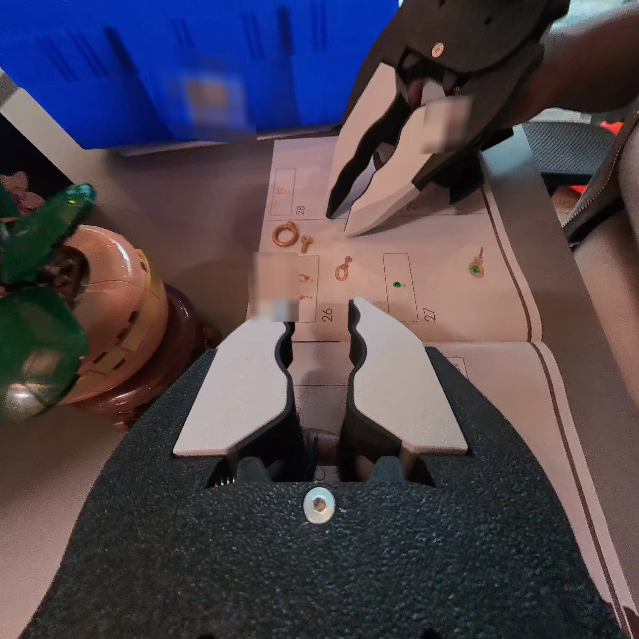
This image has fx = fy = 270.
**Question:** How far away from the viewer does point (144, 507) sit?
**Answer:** 53 millimetres

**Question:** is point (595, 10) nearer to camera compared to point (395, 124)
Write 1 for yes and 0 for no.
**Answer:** 0

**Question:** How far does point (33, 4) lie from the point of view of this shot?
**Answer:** 166 millimetres

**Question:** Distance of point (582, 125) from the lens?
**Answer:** 309 millimetres

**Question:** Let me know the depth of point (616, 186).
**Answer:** 182 millimetres

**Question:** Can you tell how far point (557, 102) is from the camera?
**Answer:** 185 millimetres

